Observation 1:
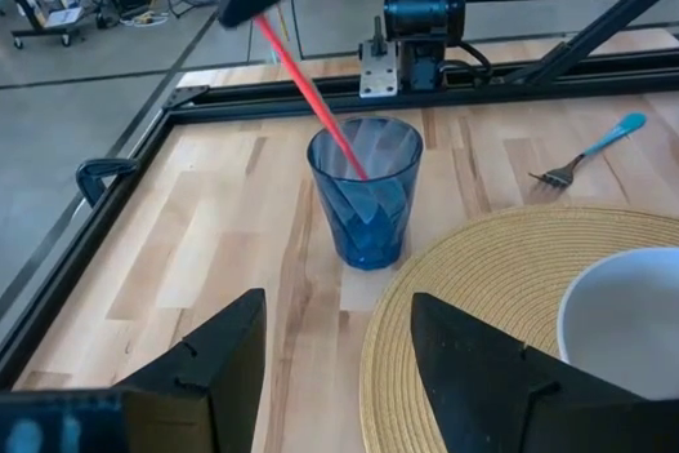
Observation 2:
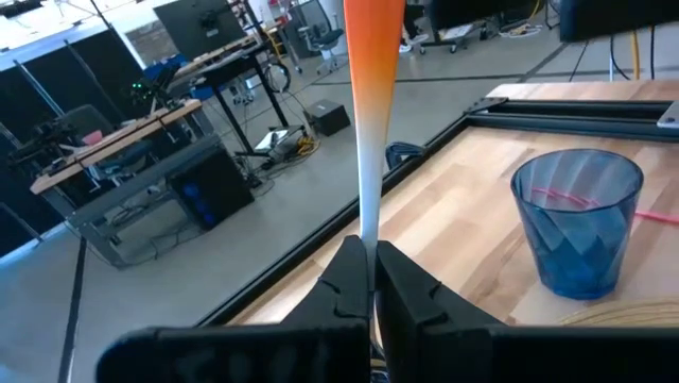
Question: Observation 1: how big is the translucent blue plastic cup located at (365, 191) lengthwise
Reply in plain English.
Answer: The object referred to as the translucent blue plastic cup located at (365, 191) is roughly 12.9 cm long.

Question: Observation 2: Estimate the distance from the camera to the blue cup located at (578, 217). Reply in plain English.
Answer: The blue cup located at (578, 217) lies at roughly 25.3 cm from the camera.

